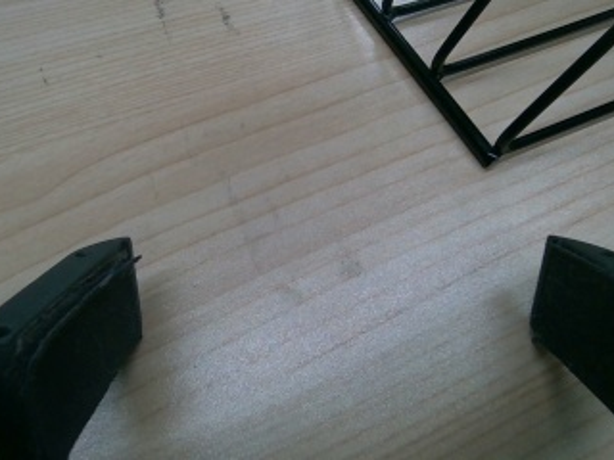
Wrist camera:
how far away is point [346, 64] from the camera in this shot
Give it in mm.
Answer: roughly 139 millimetres
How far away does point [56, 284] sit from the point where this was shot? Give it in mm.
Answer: roughly 67 millimetres
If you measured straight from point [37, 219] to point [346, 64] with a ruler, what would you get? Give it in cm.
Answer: roughly 10.6 centimetres
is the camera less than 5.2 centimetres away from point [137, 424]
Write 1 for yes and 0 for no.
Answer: 0
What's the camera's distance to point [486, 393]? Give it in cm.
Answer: roughly 9.6 centimetres
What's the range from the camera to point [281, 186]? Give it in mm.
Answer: roughly 119 millimetres
